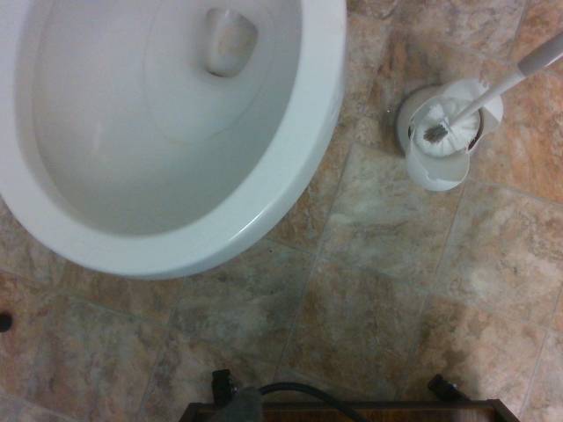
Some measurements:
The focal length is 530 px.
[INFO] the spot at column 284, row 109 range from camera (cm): 52.9
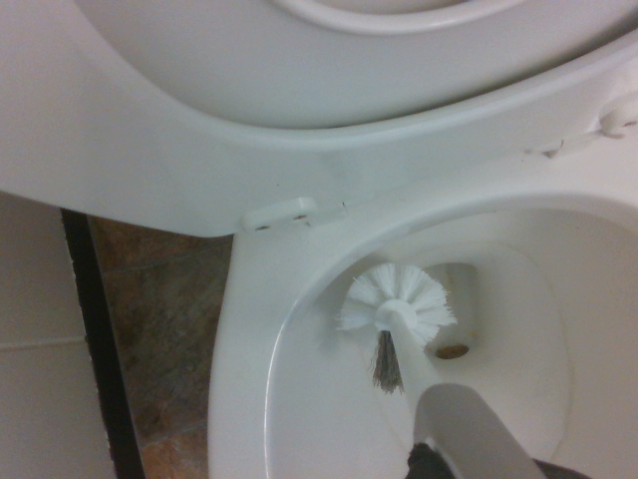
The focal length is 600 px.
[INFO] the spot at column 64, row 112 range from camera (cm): 18.0
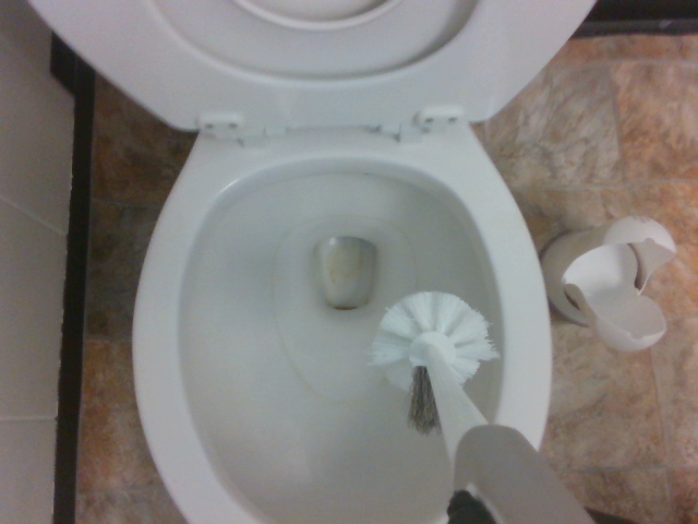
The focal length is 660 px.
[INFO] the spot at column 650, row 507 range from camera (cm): 87.8
